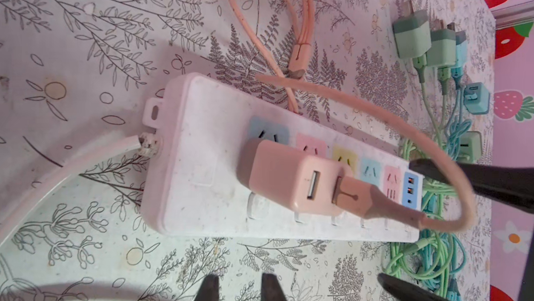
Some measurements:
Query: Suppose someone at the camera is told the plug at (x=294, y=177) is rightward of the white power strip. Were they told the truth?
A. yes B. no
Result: A
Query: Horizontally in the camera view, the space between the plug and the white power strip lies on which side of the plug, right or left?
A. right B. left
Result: B
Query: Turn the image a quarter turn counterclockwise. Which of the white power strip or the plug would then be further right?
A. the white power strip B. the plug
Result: B
